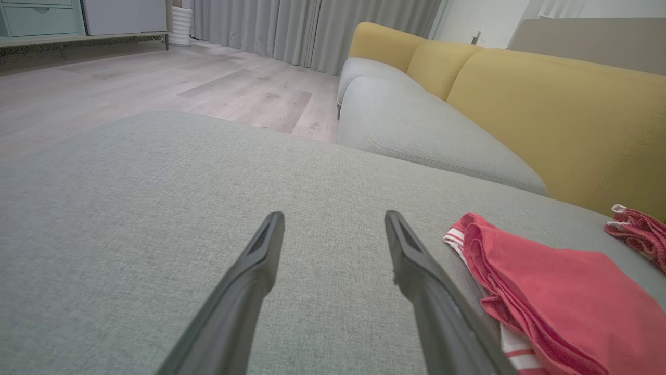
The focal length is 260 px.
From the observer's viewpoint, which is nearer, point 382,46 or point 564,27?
point 564,27

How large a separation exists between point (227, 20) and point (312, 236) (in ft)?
13.023

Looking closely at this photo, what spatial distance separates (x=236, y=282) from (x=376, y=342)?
0.466 ft

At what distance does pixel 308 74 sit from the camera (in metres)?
3.012

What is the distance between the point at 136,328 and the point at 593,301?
1.132ft

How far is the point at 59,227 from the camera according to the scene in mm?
189

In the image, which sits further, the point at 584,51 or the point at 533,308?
the point at 584,51

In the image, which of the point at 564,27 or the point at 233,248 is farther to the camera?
the point at 564,27

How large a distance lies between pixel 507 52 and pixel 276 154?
4.588 ft

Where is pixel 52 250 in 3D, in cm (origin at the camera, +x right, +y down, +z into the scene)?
(-20.4, 3.7, 17.4)

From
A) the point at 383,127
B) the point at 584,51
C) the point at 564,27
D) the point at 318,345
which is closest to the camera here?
the point at 318,345

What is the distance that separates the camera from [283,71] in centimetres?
287.2

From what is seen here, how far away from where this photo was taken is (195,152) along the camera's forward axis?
31.7cm

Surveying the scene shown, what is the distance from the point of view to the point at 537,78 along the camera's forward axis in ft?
2.943

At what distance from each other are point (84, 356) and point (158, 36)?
131.80 inches

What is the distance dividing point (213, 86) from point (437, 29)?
8.504 feet

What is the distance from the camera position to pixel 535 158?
82.2 centimetres

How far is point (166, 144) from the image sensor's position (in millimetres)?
322

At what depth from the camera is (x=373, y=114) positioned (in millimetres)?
813

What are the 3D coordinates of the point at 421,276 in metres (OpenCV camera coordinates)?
(0.027, 0.023, 0.077)

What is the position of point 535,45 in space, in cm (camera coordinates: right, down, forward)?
(111.5, -85.2, 134.7)

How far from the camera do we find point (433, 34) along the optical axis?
2997 millimetres

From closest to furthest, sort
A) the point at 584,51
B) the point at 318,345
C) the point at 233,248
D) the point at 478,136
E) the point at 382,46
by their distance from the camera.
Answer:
the point at 318,345 < the point at 233,248 < the point at 478,136 < the point at 584,51 < the point at 382,46
